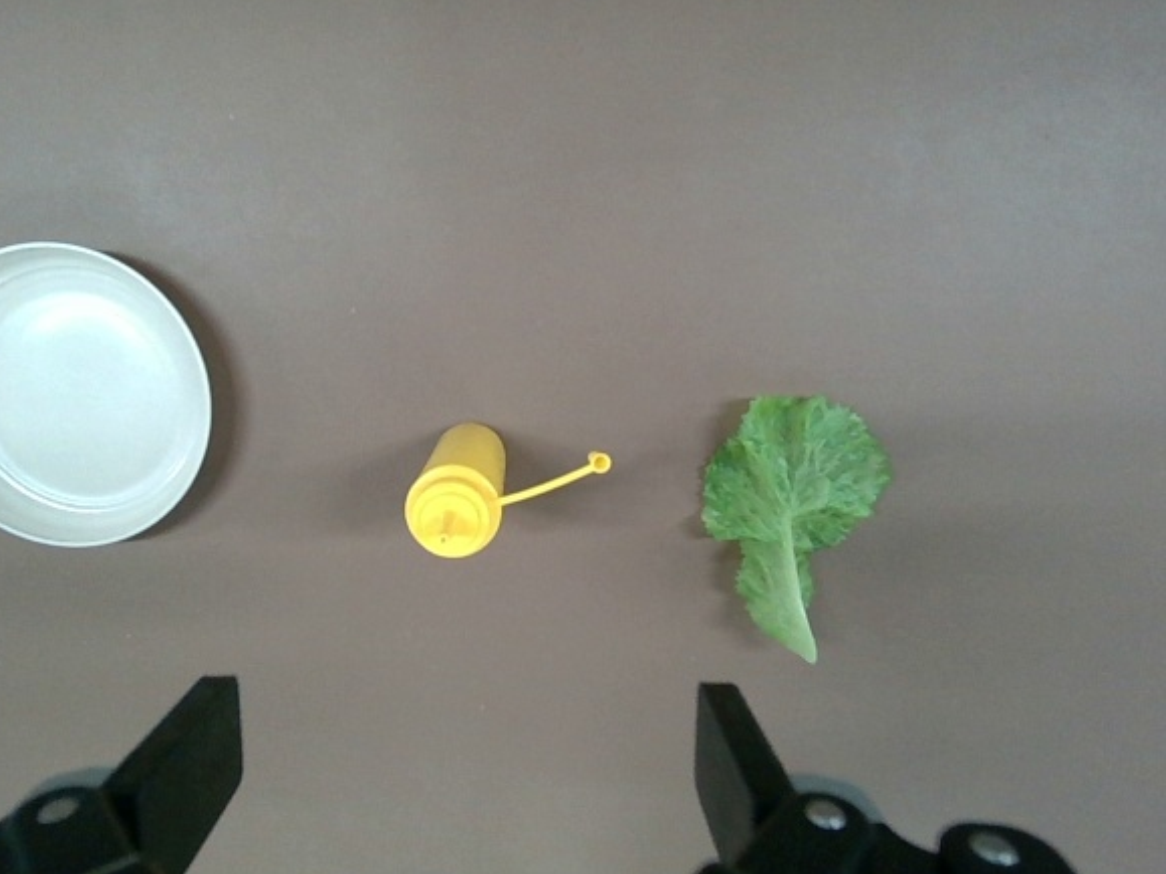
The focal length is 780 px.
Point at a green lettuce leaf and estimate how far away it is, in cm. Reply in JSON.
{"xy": [792, 482], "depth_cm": 50.0}
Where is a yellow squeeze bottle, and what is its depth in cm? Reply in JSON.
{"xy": [456, 502], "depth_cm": 37.4}
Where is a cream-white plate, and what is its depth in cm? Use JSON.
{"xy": [59, 377], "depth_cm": 51.6}
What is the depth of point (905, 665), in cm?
54.2
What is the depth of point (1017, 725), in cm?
54.7
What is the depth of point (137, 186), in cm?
49.8
